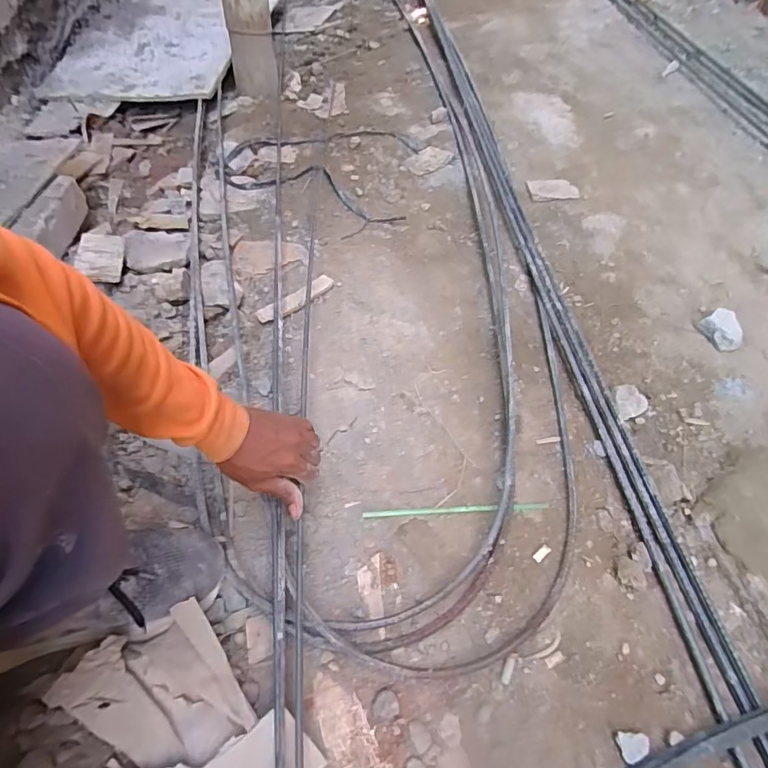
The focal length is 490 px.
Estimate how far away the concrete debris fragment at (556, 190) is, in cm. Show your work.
Endpoints: (527, 191), (578, 188)
Physical size ≈ 10.9 cm
Apparent size = sqrt((578 - 527)^2 + (191 - 188)^2) = 51 px
Depth = focal length * physical size / apparent size = 490 * 10.9 / 51 = 104.7 cm
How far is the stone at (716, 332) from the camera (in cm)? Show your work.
Endpoints: (711, 313), (736, 350)
Physical size ≈ 7.3 cm
Apparent size = sqrt((736 - 711)^2 + (350 - 313)^2) = 45 px
Depth = focal length * physical size / apparent size = 490 * 7.3 / 45 = 79.5 cm
